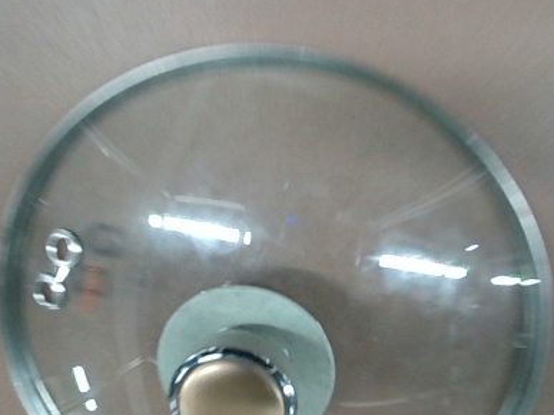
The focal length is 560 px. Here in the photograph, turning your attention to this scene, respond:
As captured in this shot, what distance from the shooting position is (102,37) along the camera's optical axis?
224 millimetres

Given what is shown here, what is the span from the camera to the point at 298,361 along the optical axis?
205mm

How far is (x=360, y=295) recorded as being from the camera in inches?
9.21

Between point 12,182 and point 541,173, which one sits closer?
point 541,173

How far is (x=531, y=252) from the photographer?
22.1 cm

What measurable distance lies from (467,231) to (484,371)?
64mm

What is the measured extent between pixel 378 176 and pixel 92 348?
15.1 centimetres

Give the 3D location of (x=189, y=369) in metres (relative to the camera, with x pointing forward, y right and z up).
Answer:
(0.188, -0.030, -0.056)

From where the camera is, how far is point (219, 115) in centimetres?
22.4

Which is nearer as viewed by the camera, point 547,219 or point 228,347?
point 228,347

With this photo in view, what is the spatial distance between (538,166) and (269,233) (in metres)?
0.109

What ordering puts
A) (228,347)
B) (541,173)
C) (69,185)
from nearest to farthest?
(228,347)
(541,173)
(69,185)

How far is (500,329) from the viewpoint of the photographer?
230 millimetres

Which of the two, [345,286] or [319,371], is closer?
[319,371]

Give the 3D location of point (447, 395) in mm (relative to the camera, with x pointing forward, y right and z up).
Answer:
(239, 76, -84)

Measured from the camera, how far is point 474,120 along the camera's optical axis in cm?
21.5

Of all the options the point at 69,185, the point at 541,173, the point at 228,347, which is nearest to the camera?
the point at 228,347

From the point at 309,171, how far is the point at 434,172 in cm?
4.9

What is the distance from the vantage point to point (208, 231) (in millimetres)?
234

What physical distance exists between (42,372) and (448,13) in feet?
0.772

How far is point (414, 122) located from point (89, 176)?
0.440ft

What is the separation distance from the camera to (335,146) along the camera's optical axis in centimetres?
22.2

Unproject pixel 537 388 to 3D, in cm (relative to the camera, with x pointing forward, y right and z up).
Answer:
(23.1, 11.2, -7.8)
